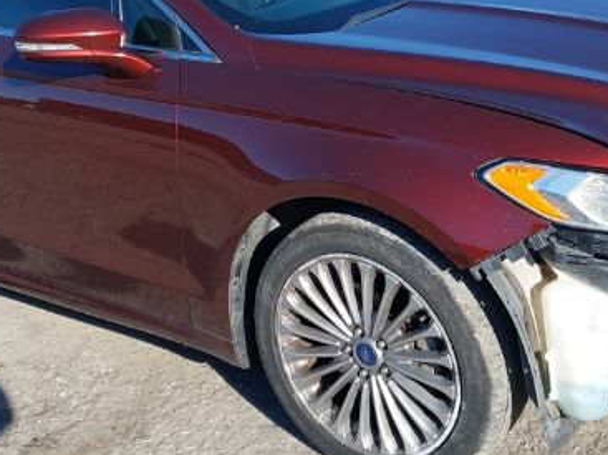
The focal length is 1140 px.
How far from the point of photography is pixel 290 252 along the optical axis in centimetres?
317

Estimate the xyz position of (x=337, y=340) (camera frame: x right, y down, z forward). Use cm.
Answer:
(9, 31, 322)

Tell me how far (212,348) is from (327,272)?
59 cm

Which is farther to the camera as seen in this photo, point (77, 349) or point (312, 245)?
point (77, 349)

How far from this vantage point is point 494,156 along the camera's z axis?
2820 mm

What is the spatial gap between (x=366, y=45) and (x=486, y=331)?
2.80ft

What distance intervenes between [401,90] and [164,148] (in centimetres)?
78

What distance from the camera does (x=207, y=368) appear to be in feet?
13.3

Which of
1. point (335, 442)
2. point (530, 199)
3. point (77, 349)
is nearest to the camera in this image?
point (530, 199)

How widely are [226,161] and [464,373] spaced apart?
2.86 feet

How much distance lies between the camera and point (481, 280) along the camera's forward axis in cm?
294

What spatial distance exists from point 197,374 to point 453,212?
148cm

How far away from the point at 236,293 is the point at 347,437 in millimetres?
517

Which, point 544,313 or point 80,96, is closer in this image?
point 544,313

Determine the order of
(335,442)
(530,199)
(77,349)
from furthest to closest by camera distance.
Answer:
1. (77,349)
2. (335,442)
3. (530,199)

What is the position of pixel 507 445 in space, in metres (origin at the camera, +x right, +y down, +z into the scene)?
(0.60, 0.64, 3.47)

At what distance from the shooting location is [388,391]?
3.21 m

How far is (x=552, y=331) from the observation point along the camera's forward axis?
2.87 metres

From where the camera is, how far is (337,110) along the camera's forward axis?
119 inches

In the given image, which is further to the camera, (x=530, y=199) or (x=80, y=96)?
(x=80, y=96)

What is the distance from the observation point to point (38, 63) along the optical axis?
363 centimetres

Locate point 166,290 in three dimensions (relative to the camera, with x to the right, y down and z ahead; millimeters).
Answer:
(-426, 193, 3560)

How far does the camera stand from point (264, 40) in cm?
324
